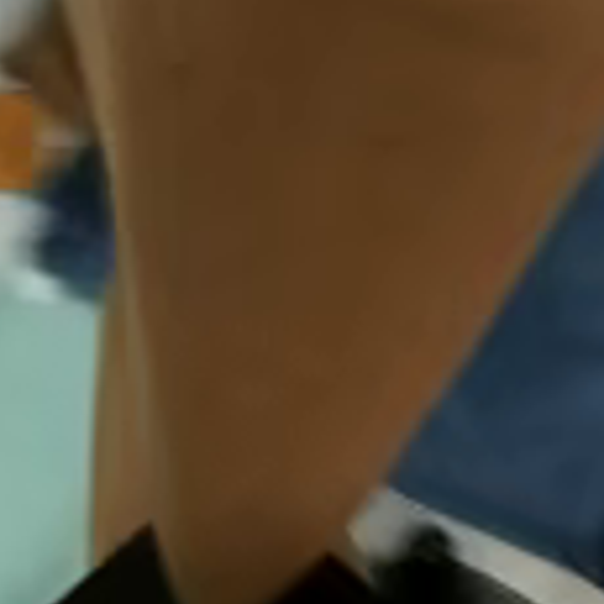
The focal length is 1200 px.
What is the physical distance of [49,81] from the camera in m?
0.43

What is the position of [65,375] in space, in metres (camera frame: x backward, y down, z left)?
(-0.473, 0.029, 0.094)

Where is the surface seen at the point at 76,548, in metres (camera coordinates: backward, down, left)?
(-0.500, 0.104, 0.095)

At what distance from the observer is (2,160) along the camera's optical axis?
445 millimetres

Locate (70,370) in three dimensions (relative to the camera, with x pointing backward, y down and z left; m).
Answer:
(-0.472, 0.027, 0.092)

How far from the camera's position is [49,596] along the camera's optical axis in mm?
509

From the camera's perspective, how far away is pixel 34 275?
461 mm

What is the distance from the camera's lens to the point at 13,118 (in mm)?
439

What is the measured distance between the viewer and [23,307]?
0.47 m

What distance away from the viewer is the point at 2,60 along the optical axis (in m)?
0.43

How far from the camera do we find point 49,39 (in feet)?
1.40

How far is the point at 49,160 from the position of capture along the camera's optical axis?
0.44 m
